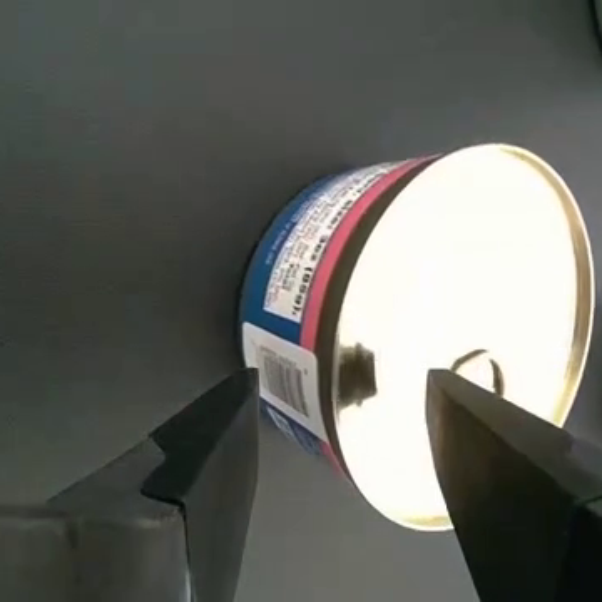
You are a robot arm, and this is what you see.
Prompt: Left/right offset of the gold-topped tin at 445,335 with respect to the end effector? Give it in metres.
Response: right 0.023 metres

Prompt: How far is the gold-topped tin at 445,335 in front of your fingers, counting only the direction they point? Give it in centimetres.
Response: approx. 1.1 centimetres

